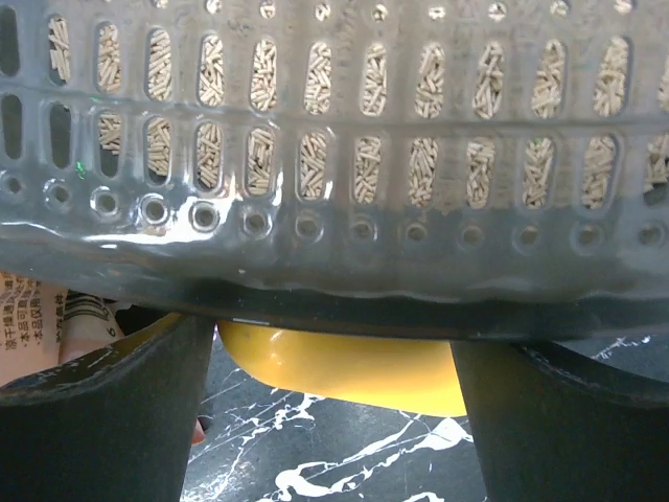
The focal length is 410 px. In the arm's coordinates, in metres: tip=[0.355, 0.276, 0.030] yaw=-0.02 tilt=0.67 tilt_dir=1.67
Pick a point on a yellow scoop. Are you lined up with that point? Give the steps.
Yellow scoop: pixel (345, 374)
Going straight down, the gripper lands at: (333, 308)
Offset right in the image ~ 0.005 m
Offset up in the image ~ -0.017 m
Image right, in the arm's axes = (cos(yaw), sin(yaw)) = (cos(-0.02), sin(-0.02)) = (1.000, -0.020)
Image up, in the arm's axes = (-sin(yaw), cos(yaw)) = (0.020, 1.000)
Move = offset right * image right + offset up * image up = 0.005 * (1.000, -0.020) + (-0.017) * (0.020, 1.000) = (0.005, -0.017) m
Goal = tip + move = (0.355, 0.276) + (0.005, -0.017) = (0.360, 0.259) m
Distance to move = sqrt(0.005**2 + (-0.017)**2) = 0.018 m
Lined up (within 0.02 m)? 0.018 < 0.02, so yes
